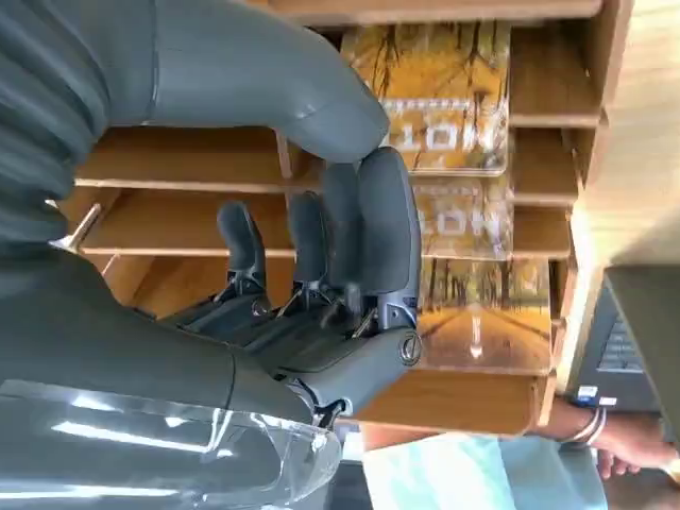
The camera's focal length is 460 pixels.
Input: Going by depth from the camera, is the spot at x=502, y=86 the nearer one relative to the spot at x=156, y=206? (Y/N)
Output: Y
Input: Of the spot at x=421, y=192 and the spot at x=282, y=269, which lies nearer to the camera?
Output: spot at x=421, y=192
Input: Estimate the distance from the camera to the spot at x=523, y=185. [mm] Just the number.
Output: 157
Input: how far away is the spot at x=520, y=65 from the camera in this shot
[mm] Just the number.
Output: 160
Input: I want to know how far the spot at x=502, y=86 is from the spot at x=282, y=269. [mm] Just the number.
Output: 143
